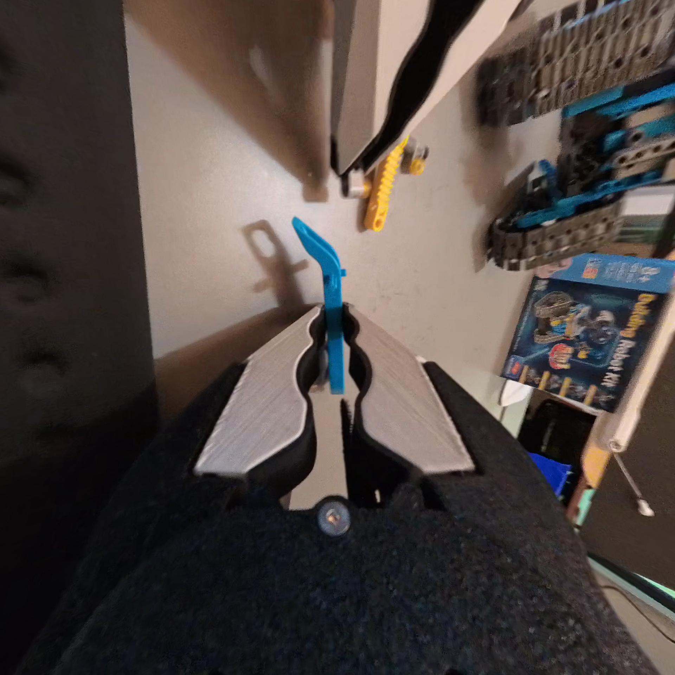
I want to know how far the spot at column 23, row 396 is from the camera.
The spot at column 23, row 396 sits about 7.2 cm away.

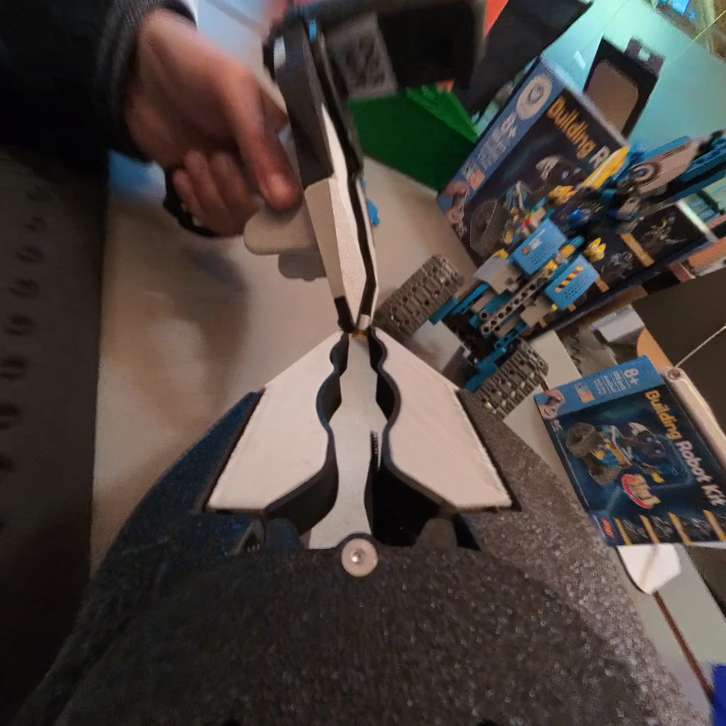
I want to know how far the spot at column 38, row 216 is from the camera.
The spot at column 38, row 216 sits about 16.4 cm away.

